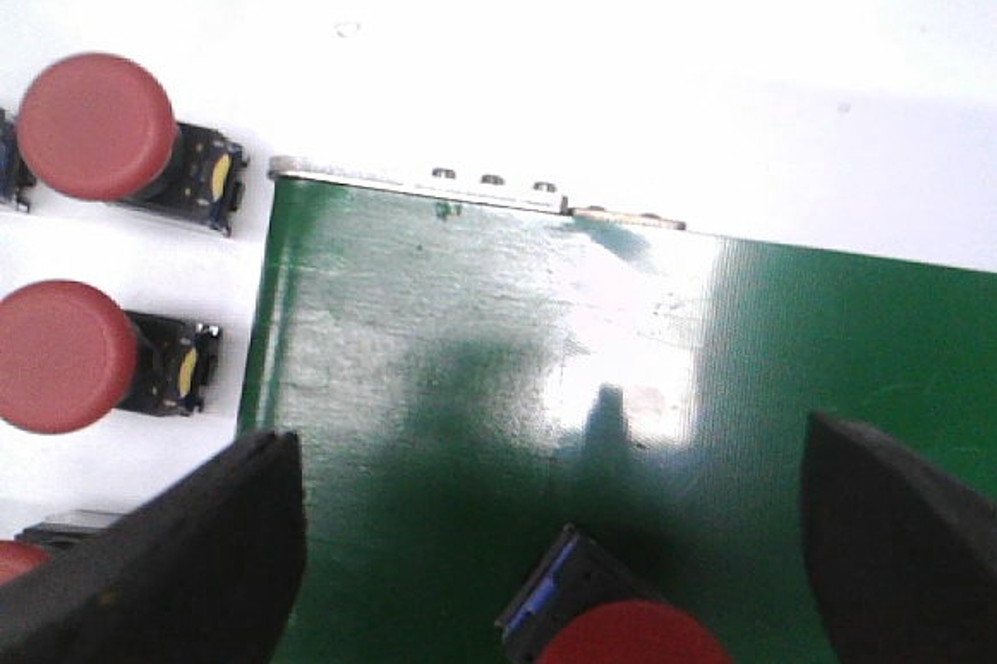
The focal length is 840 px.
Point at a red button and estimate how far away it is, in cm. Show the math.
Location: (66, 335)
Endpoints: (68, 282), (68, 431)
Size in the image = 431 - 282 = 149 px
True size: about 3.7 cm
Distance = focal length * true size / size in the image = 840 * 3.7 / 149 = 20.9 cm
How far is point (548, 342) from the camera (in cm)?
22.3
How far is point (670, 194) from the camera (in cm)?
29.9
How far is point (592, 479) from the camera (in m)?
0.221
